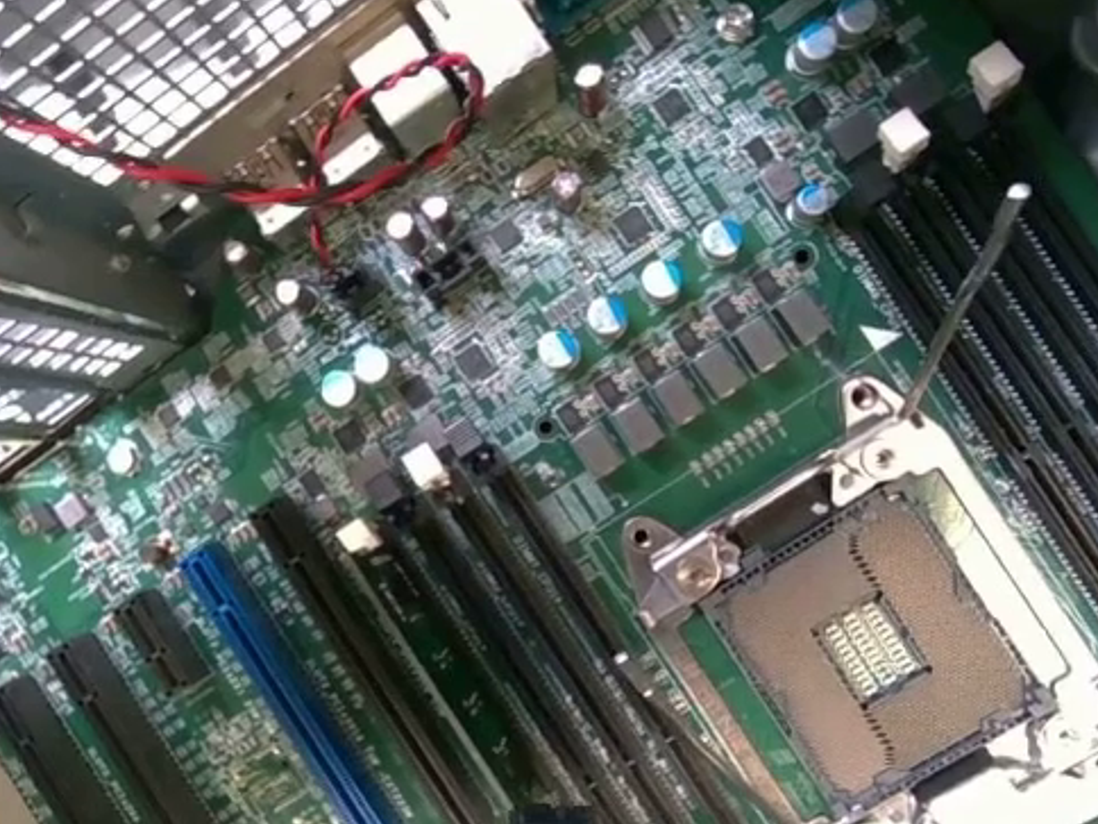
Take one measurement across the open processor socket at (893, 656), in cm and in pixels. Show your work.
Actual span ≈ 6.4 cm
Endpoints: (785, 730), (1033, 562)
Span in the image = √((1033 − 785)² + (730 − 562)²) = 300 px
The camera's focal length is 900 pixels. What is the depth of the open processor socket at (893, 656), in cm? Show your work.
Distance = focal length × actual span / span in the image = 900 × 6.4 / 300 = 19.2 cm
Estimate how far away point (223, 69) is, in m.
0.163
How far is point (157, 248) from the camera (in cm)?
19.7
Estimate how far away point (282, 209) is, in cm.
19.3
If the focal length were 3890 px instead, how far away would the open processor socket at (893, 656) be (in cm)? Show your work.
Distance = focal length × actual span / span in the image = 3890 × 6.4 / 300 = 83.0 cm
